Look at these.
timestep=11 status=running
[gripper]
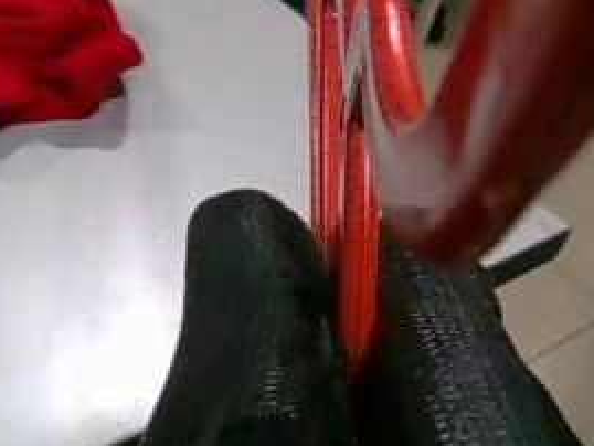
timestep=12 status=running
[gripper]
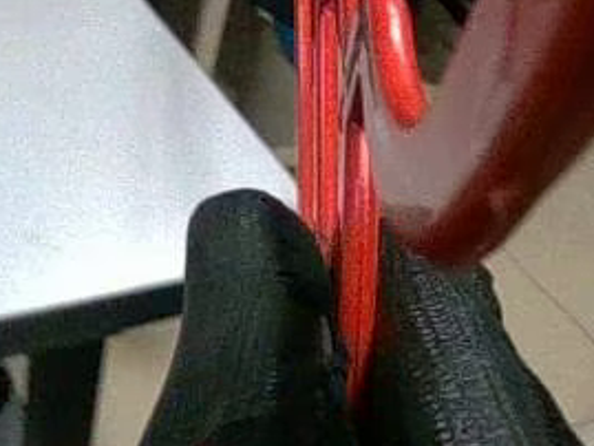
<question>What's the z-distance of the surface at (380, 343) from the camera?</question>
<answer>I'd estimate 70 millimeters.</answer>
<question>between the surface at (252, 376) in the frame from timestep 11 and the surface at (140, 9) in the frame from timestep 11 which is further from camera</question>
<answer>Probably the surface at (140, 9) in the frame from timestep 11.</answer>
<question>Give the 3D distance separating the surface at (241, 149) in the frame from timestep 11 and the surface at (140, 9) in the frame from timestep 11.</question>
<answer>Best guess: 110 millimeters.</answer>
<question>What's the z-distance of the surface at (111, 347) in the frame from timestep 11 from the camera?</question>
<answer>255 millimeters from the camera.</answer>
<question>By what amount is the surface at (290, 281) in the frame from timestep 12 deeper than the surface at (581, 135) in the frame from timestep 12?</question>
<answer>Around 26 millimeters, I think.</answer>
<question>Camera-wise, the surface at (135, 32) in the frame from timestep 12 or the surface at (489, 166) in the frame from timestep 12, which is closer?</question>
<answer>The nearer one is the surface at (489, 166) in the frame from timestep 12.</answer>
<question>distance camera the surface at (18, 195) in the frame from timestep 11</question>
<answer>Estimated at 292 millimeters.</answer>
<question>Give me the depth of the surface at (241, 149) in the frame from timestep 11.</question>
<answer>I'd say 346 millimeters.</answer>
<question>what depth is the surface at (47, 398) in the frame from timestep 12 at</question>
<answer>376 millimeters or so.</answer>
